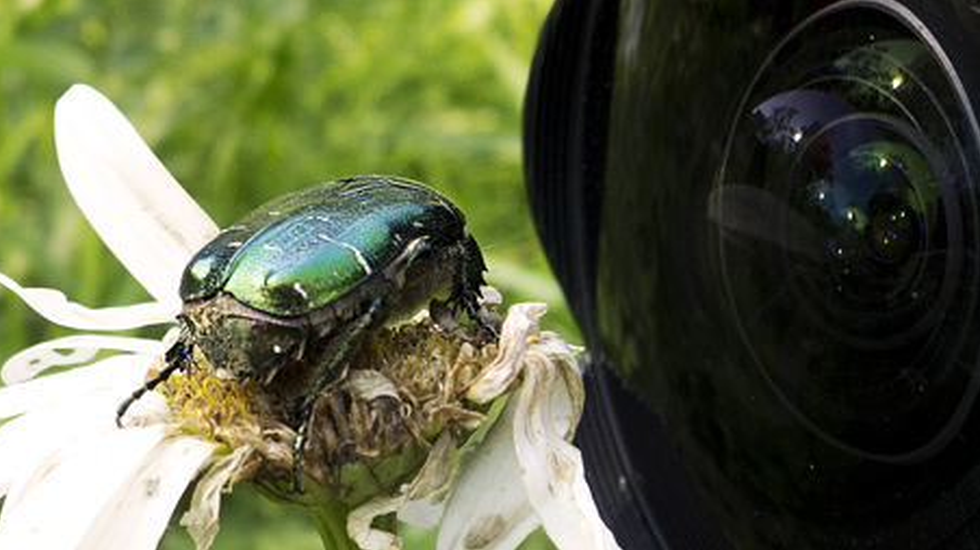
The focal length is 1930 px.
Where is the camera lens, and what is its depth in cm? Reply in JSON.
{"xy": [846, 254], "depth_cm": 12.1}
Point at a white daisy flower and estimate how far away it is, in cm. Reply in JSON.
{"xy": [159, 455], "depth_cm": 10.8}
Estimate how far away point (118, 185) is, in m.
0.125
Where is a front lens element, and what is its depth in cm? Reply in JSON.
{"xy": [861, 234], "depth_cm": 12.0}
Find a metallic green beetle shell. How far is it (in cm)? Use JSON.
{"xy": [324, 284], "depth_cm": 10.7}
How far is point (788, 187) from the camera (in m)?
0.125
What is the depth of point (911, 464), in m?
0.122
